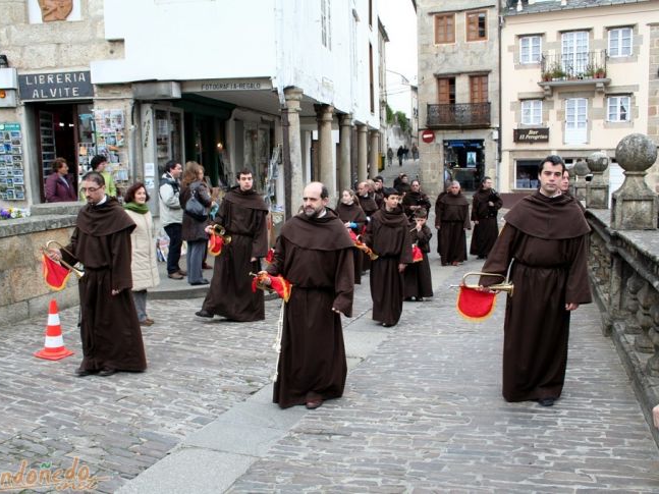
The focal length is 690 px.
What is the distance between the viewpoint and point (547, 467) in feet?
14.8

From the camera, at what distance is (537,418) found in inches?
216

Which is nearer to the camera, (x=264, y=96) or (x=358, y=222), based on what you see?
(x=358, y=222)

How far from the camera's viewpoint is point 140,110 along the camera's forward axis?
13.8m

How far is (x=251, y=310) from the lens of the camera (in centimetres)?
933

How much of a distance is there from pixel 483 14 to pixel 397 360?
99.3ft

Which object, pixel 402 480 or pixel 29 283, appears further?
pixel 29 283

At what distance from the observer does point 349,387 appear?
6.42 m

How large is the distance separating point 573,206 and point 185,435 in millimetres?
3673

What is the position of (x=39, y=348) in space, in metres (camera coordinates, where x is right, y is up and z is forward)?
(-3.24, -1.14, 7.74)

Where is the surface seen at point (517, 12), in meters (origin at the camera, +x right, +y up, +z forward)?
(8.99, 11.18, 33.16)

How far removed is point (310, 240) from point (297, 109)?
8.50 meters

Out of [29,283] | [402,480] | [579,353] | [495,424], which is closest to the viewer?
[402,480]

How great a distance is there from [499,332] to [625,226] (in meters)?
2.48

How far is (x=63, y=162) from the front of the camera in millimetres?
12004

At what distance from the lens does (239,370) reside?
698 centimetres

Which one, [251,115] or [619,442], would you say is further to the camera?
[251,115]

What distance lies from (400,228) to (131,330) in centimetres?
423

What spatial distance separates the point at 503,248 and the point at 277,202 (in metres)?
14.4

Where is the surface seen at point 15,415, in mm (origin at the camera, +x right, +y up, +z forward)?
(-2490, -1334, 5514)

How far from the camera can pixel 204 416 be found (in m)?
5.69

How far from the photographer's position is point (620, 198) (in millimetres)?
6924

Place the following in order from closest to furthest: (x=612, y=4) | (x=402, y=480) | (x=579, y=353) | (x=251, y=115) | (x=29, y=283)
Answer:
(x=402, y=480)
(x=579, y=353)
(x=29, y=283)
(x=251, y=115)
(x=612, y=4)
